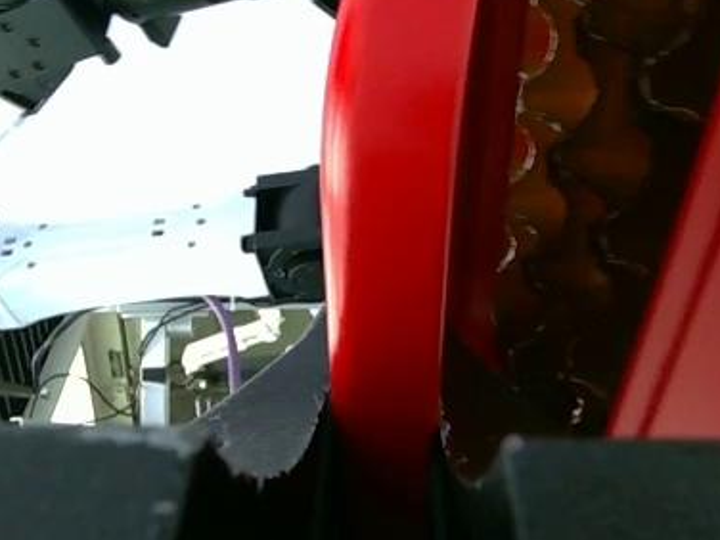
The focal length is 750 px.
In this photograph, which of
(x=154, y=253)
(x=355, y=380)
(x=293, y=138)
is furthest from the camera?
(x=293, y=138)

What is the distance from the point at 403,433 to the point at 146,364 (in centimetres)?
84.7

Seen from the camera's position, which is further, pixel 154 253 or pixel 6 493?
pixel 154 253

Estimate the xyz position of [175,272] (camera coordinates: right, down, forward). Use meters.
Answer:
(-0.123, 0.001, 0.508)

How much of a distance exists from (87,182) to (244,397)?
816mm

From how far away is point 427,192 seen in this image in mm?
72

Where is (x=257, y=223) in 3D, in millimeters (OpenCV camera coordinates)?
(-68, -32, 505)

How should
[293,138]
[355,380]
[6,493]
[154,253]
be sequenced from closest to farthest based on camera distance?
1. [6,493]
2. [355,380]
3. [154,253]
4. [293,138]

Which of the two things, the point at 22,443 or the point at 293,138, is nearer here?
the point at 22,443

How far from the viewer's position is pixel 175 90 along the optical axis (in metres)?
0.79

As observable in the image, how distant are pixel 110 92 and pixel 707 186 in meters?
0.76

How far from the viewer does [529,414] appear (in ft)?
0.30

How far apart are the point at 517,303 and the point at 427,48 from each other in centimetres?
17.9

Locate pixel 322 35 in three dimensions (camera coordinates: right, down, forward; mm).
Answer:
(-38, -244, 768)

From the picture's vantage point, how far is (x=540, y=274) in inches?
9.19

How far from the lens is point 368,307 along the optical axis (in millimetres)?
79

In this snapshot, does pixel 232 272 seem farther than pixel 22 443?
Yes

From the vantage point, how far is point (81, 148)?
825mm

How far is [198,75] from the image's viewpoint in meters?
0.79

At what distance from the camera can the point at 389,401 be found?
8.4 cm

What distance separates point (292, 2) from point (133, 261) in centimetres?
37.0

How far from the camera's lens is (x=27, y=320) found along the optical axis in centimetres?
52.7

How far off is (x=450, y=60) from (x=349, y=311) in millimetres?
28
